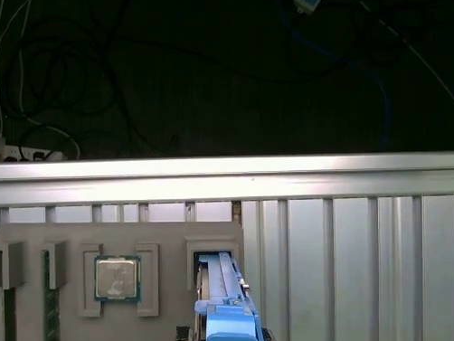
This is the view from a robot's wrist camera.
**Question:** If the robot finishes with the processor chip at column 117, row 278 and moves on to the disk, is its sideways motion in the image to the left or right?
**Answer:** Right

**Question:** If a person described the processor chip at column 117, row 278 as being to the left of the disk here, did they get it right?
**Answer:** Yes

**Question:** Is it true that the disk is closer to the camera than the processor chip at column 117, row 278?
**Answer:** Yes

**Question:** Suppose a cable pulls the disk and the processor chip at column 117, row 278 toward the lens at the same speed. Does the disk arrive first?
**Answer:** Yes

